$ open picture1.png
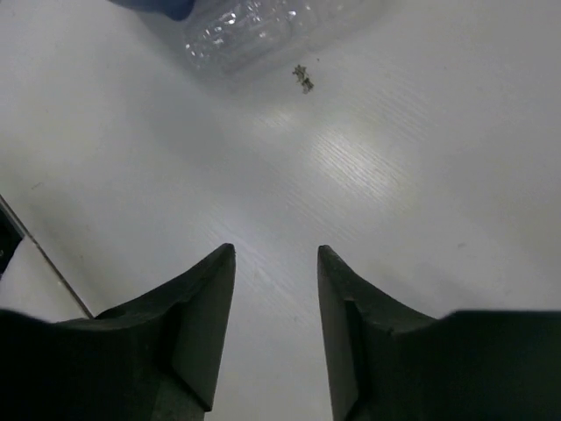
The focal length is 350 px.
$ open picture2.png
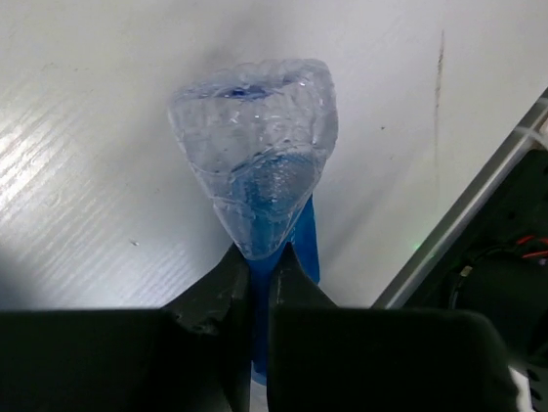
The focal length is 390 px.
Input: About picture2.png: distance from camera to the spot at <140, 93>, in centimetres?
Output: 15.6 cm
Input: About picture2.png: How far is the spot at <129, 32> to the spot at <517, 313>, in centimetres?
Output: 23.0 cm
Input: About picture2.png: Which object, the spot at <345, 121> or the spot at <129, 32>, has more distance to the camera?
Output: The spot at <345, 121>
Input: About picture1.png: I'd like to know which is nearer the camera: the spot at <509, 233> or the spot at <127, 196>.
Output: The spot at <509, 233>
